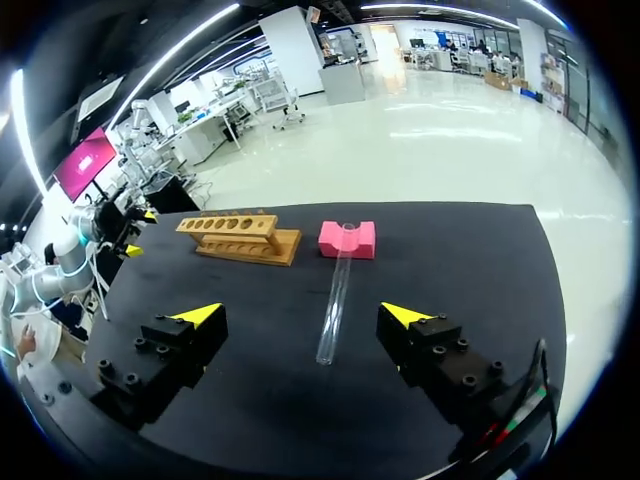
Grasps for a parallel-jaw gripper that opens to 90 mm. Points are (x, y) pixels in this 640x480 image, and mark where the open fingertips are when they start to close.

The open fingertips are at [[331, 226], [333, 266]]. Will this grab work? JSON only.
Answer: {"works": true}

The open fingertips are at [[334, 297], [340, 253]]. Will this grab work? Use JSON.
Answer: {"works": false, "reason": "finger_hits_object"}

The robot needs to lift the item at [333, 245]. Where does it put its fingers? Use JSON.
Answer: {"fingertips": [[347, 222], [347, 267]]}

